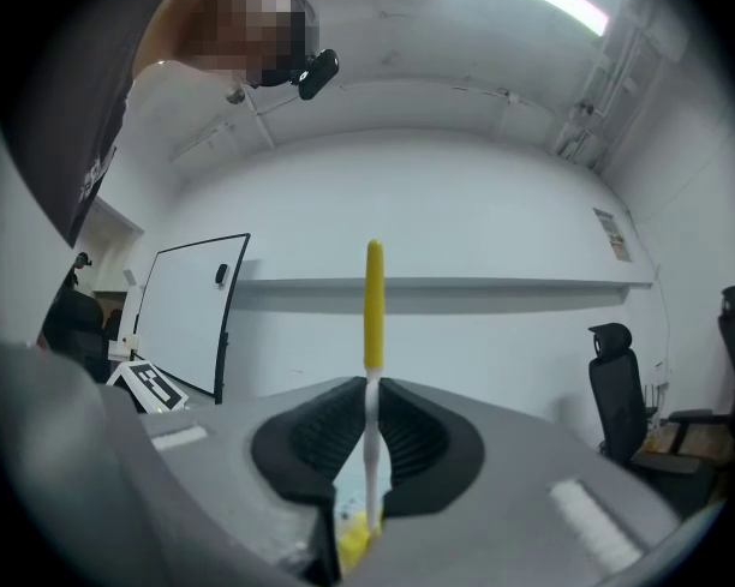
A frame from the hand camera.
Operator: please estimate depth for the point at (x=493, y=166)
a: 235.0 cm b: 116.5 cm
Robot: b
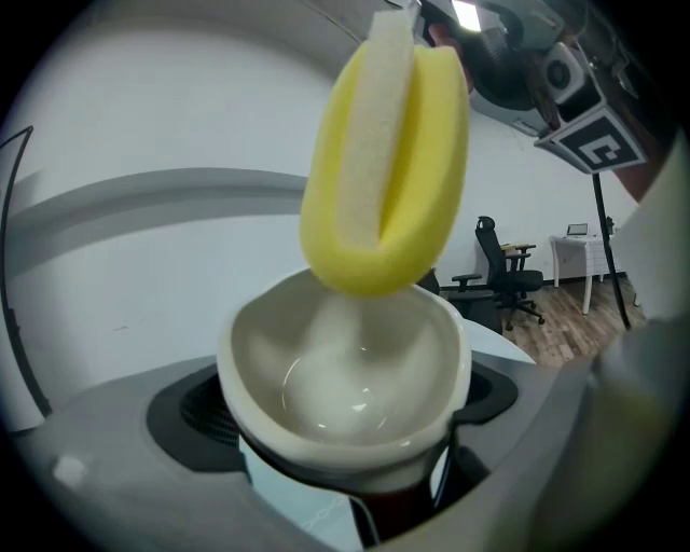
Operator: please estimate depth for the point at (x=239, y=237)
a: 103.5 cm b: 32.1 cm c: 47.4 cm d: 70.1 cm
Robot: d
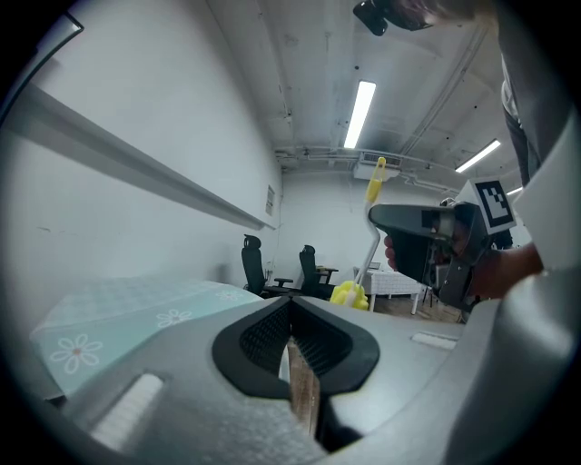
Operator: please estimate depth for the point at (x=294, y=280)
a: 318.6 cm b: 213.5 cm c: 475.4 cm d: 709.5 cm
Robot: a
